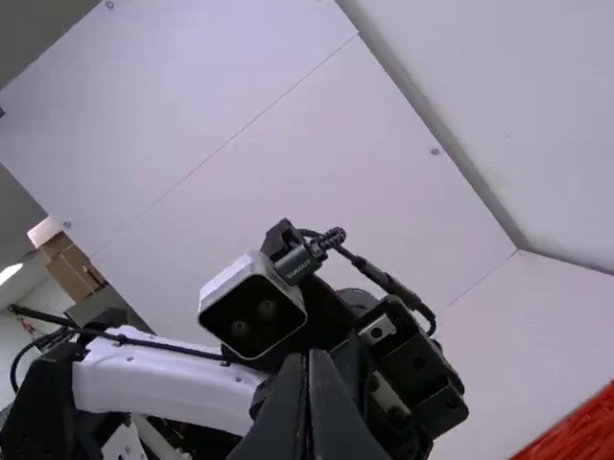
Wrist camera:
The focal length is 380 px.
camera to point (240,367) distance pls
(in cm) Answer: About 30.7 centimetres
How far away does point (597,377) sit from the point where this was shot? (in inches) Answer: About 19.3 inches
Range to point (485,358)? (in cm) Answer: About 65.2 centimetres
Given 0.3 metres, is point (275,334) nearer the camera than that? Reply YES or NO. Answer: YES
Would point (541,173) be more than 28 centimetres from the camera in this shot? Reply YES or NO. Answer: YES
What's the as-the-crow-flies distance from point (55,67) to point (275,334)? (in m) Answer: About 0.892 metres
